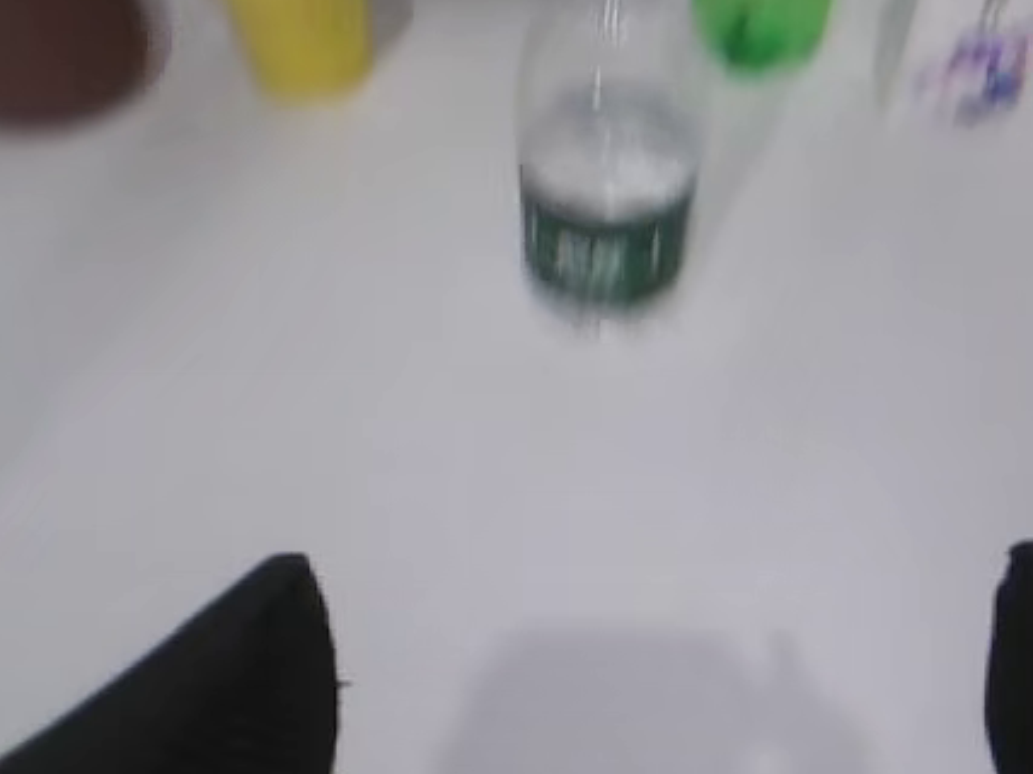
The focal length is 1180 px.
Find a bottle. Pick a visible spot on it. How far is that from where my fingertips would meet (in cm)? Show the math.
Where the fingertips would meet: at (671, 640), depth ≈ 12.1 cm
Bottle: at (610, 143), depth ≈ 33.1 cm
Ahead = object depth − fingertip depth = 33.1 − 12.1 = 21.0 cm
Right of the fingertips ≈ -1.9 cm
Down from the fingertips ≈ -9.4 cm
Total distance = √(ahead² + right² + down²) = √(21.0² + (-1.9)² + (-9.4)²) = 23.1 cm
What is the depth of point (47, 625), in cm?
35.4
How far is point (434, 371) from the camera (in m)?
0.413
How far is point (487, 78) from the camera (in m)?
0.496
